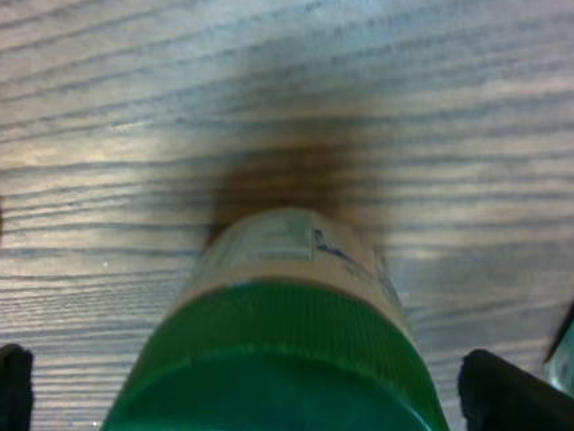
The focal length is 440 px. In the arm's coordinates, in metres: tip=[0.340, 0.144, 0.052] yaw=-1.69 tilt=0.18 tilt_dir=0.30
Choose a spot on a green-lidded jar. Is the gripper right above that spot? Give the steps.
Green-lidded jar: at (280, 368)
Where the gripper would land: (270, 265)
Gap right in the picture ≈ 0.006 m
Gap up in the picture ≈ 0.017 m (measured in the arm's xy plane; from this camera angle, the point appears below the landing spot)
Picture right, in the arm's axes = (cos(yaw), sin(yaw)) = (cos(-1.69), sin(-1.69)) = (-0.119, -0.993)
Picture up, in the arm's axes = (-sin(yaw), cos(yaw)) = (0.993, -0.119)
Move = gap right · picture right + gap up · picture up = 0.006 · (-0.119, -0.993) + 0.017 · (0.993, -0.119) = (0.016, -0.008) m
New position = tip + move = (0.340, 0.144) + (0.016, -0.008) = (0.356, 0.136) m
Length of the move = √(0.016² + (-0.008)²) = 0.018 m
Lined up (within 0.02 m)? 0.018 < 0.02, so yes
